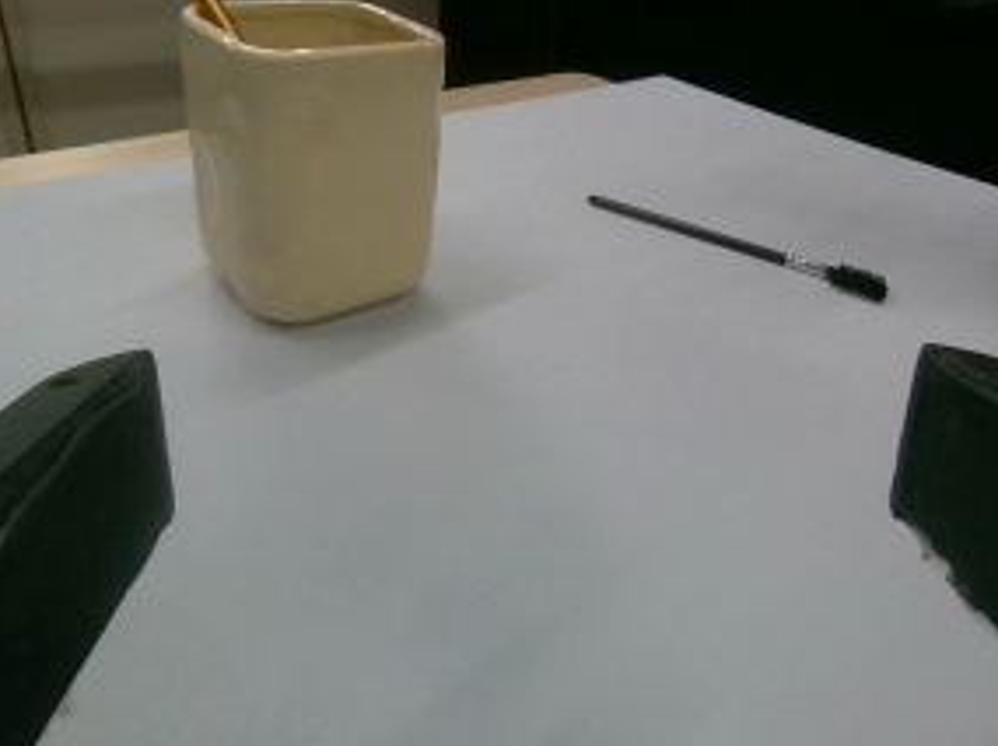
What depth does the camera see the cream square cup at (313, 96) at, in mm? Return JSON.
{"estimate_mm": 254}
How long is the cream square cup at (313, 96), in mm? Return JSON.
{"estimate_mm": 136}
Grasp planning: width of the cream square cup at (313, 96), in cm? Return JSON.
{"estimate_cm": 9.5}
